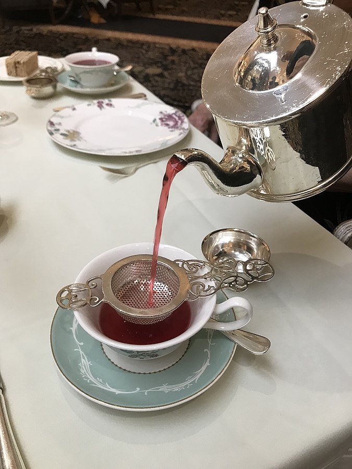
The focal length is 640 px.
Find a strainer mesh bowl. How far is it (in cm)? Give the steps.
Position in the image: (140, 285)
Edge pixels: (111, 283), (179, 287)
Size in pixels = √((179 - 111)² + (287 - 283)²) = 68 px
True size ≈ 5.1 cm
Depth = focal length × true size / size in pixels = 640 × 5.1 / 68 = 48.0 cm
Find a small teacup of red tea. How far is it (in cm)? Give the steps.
Position in the image: (160, 330)
Edge pixels: (75, 310), (247, 321)
Size in pixels = √((247 - 75)² + (321 - 310)²) = 172 px
True size ≈ 12.3 cm
Depth = focal length × true size / size in pixels = 640 × 12.3 / 172 = 45.8 cm
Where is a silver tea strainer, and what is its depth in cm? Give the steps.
Position in the image: (166, 285)
Edge pixels: (56, 299), (272, 270)
Size in pixels = √((272 - 56)² + (299 - 270)²) = 218 px
True size ≈ 15.9 cm
Depth = focal length × true size / size in pixels = 640 × 15.9 / 218 = 46.7 cm
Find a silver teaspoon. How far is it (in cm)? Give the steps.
Position in the image: (248, 340)
Edge pixels: (210, 320), (268, 348)
Size in pixels = √((268 - 210)² + (348 - 320)²) = 64 px
True size ≈ 4.7 cm
Depth = focal length × true size / size in pixels = 640 × 4.7 / 64 = 47.0 cm
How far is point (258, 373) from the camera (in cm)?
45.4
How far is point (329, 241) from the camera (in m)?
0.575
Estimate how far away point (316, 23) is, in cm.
47.6
